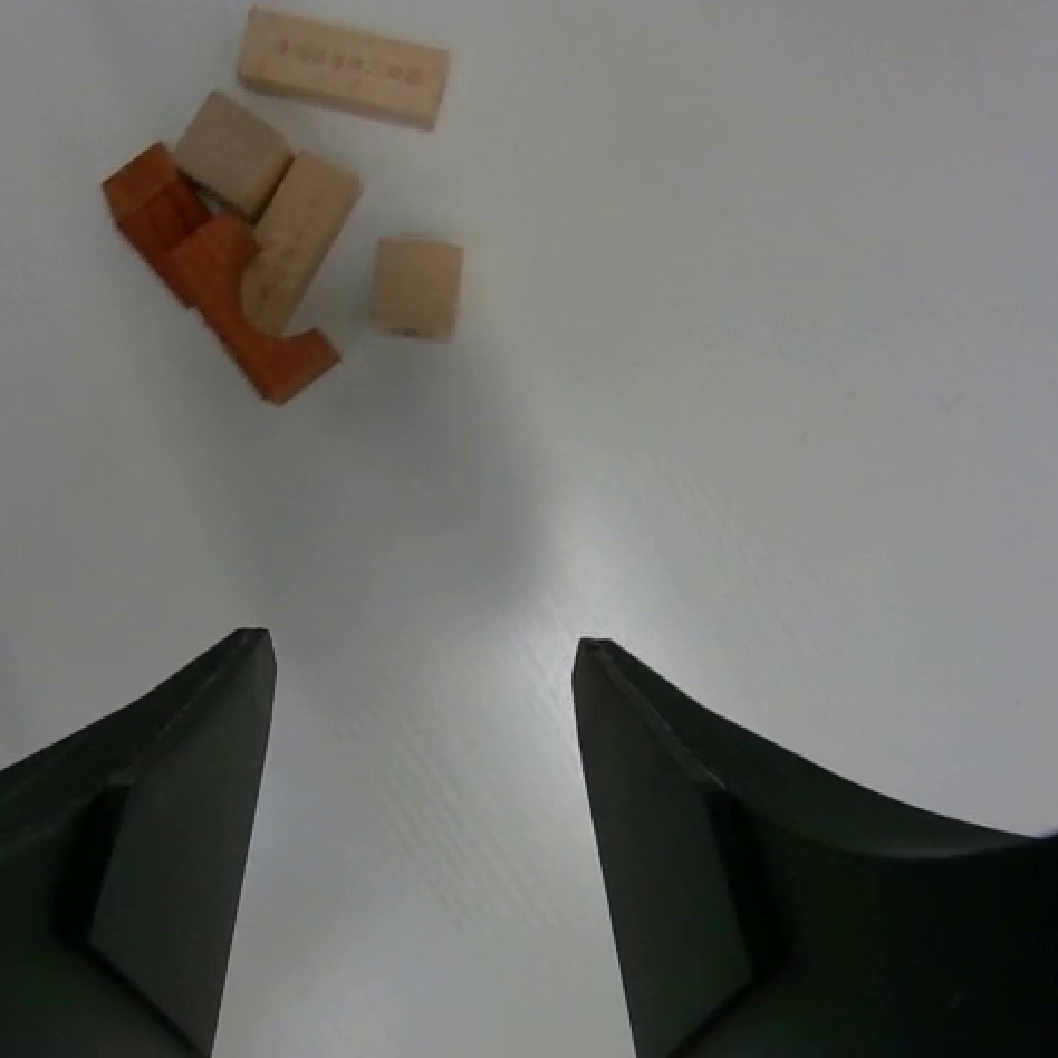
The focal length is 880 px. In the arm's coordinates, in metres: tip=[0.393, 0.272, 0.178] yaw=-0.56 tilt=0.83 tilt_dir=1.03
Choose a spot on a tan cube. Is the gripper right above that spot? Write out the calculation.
Tan cube: at (418, 271)
Where the gripper would land: (429, 574)
Error right in the picture ≈ -0.002 m
Error up in the picture ≈ 0.109 m
Picture right, in the arm's axes = (cos(yaw), sin(yaw)) = (cos(-0.56), sin(-0.56)) = (0.847, -0.531)
Picture up, in the arm's axes = (-sin(yaw), cos(yaw)) = (0.531, 0.847)
Move = error right * picture right + error up * picture up = -0.002 * (0.847, -0.531) + 0.109 * (0.531, 0.847) = (0.056, 0.093) m
Target = tip + move = (0.393, 0.272) + (0.056, 0.093) = (0.449, 0.365) m
Distance to move = sqrt(0.056^2 + 0.093^2) = 0.109 m
Lined up (within 0.02 m)? 0.109 >= 0.02, so no
